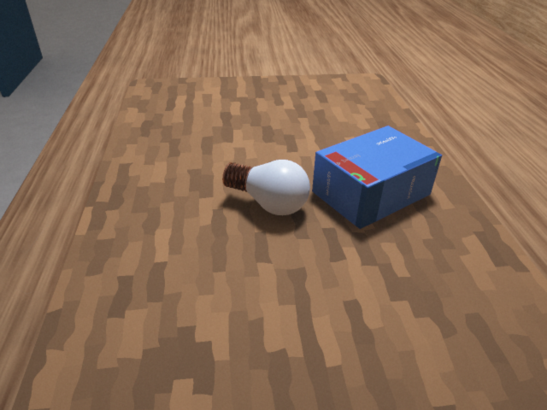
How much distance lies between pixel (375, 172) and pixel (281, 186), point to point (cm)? 8.8 centimeters.
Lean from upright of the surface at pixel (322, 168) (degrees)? 0 degrees.
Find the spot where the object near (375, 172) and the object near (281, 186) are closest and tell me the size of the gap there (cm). 1.7 centimeters.
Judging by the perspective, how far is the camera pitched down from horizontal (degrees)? 38 degrees.
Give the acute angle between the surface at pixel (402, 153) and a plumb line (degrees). 90 degrees.
